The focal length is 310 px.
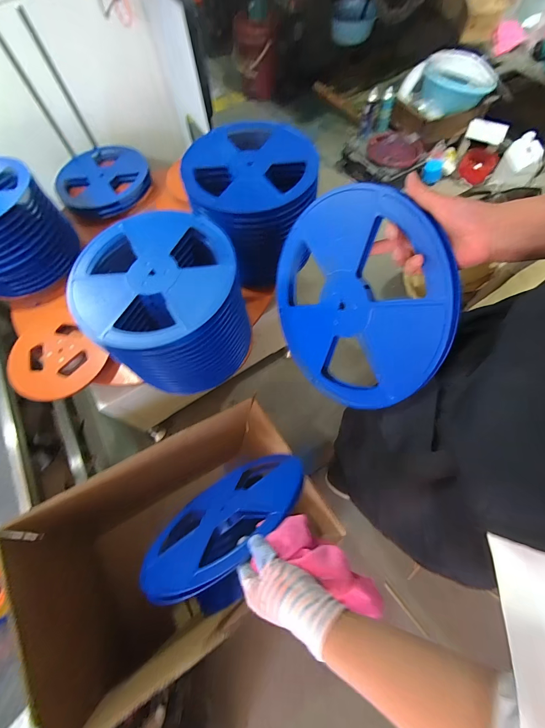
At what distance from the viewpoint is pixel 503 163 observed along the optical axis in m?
1.66

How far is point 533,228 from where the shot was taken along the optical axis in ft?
1.02

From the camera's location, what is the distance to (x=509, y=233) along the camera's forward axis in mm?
319

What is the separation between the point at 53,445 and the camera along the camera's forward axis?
121.2cm

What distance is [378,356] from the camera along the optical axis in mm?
446

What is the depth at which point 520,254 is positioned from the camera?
12.91 inches

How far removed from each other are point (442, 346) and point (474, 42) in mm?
2422

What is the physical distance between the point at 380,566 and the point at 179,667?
76.5 cm

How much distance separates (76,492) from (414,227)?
2.547 feet

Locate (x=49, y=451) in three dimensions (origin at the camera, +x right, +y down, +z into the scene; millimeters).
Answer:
(-873, 343, 1202)

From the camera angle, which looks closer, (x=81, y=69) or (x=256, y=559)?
(x=256, y=559)

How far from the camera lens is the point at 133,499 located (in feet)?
2.99

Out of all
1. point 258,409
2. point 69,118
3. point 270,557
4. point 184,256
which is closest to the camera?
point 270,557

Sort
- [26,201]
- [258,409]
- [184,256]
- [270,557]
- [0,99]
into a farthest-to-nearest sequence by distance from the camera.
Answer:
[0,99] > [26,201] > [258,409] > [184,256] > [270,557]

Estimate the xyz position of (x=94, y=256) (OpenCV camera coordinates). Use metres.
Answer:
(-0.361, -0.219, 0.622)

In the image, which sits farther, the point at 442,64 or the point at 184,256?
the point at 442,64

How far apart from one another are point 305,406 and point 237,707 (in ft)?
3.34

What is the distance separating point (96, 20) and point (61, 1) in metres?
0.09

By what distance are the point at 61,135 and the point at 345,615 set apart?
1617mm

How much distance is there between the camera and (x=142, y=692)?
51.9 centimetres

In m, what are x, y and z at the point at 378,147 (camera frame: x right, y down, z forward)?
(0.632, -1.289, 1.825)

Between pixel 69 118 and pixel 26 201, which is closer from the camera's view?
pixel 26 201

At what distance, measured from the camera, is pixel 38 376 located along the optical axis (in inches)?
31.90
